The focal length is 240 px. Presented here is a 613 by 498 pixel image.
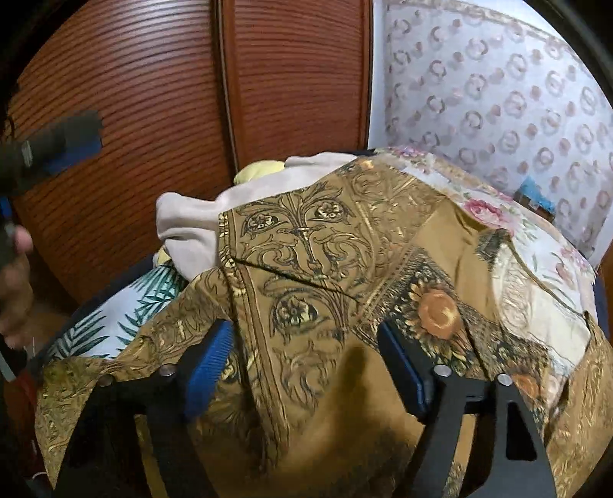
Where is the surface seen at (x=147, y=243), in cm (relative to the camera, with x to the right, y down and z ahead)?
(-50.7, -5.6, 64.4)

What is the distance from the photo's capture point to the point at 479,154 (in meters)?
1.330

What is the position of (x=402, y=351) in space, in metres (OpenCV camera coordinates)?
(0.036, 0.034, 0.080)

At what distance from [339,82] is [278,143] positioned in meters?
0.418

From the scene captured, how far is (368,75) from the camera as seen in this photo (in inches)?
34.64

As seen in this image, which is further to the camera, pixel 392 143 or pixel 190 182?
pixel 392 143

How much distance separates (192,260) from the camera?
0.704ft

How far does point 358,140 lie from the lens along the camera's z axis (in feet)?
3.628

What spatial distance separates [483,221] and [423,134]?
127.6 cm

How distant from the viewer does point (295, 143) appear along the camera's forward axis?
85.3 cm

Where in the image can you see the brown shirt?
(314, 268)

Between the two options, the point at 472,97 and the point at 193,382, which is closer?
the point at 193,382

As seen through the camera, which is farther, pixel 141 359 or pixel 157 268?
pixel 157 268

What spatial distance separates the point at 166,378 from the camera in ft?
0.197

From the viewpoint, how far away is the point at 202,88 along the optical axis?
0.502 m

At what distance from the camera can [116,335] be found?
0.176 meters

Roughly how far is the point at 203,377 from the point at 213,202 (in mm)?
217

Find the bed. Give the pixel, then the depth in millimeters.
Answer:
[114,326], 183 millimeters

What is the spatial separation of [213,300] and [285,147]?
824mm
